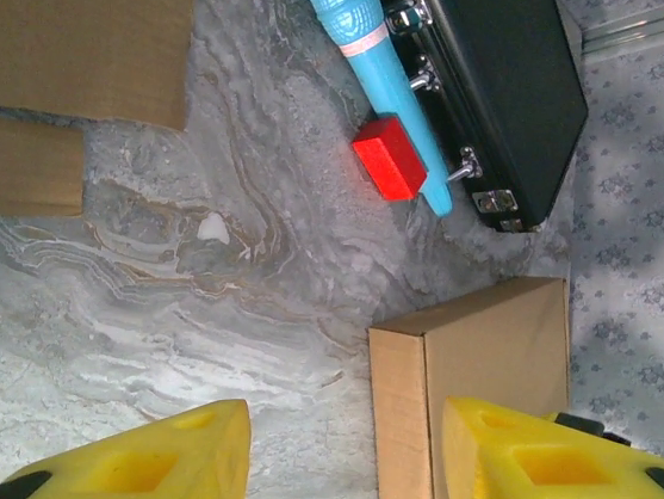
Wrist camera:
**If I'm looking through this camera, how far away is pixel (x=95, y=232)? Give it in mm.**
239mm

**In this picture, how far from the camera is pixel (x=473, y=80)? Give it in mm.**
376mm

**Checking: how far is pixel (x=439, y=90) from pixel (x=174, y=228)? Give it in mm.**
253mm

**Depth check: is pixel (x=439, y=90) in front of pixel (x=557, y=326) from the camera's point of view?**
yep

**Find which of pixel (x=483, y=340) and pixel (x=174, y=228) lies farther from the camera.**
pixel (x=483, y=340)

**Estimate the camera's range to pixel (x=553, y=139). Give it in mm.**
477mm

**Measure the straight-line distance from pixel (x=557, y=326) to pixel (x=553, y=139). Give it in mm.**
203mm

